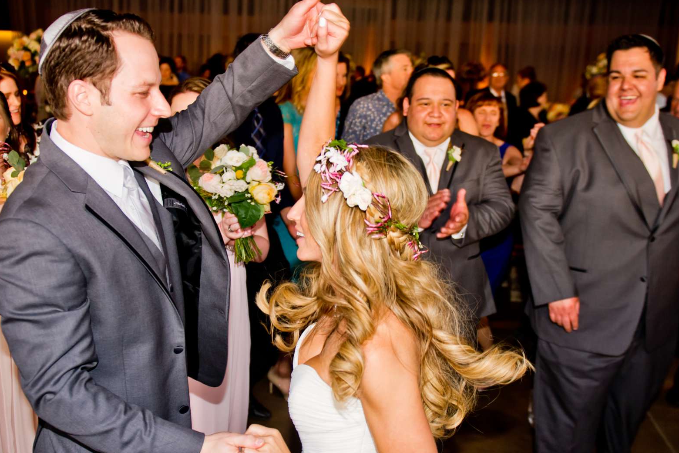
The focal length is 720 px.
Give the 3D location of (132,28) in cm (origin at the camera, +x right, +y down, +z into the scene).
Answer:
(-47, -45, 167)

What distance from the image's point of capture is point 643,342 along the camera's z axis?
309cm

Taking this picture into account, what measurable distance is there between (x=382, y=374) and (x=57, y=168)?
851 millimetres

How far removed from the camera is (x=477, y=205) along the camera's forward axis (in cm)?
346

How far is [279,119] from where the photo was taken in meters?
4.12

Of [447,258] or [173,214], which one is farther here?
[447,258]

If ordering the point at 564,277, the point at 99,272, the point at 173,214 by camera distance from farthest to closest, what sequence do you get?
the point at 564,277 → the point at 173,214 → the point at 99,272

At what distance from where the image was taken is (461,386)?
1.87m

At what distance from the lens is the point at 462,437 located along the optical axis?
3939 mm

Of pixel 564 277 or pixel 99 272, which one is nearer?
pixel 99 272

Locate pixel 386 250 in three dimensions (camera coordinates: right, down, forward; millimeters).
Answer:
(114, 59, 1747)

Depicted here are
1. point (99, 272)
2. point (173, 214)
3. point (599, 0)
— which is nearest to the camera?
point (99, 272)

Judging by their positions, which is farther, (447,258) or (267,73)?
(447,258)

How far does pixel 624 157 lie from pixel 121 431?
2.28m

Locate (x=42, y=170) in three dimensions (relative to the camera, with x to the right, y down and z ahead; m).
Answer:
(-0.66, -0.13, 1.64)

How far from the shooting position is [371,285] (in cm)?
170

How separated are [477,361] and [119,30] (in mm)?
1169

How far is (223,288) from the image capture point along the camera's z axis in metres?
1.94

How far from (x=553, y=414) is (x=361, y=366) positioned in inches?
73.5

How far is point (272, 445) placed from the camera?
1542mm

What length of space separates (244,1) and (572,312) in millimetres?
12067

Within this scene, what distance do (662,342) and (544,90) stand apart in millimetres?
6103

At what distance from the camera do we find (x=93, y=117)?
1651 mm
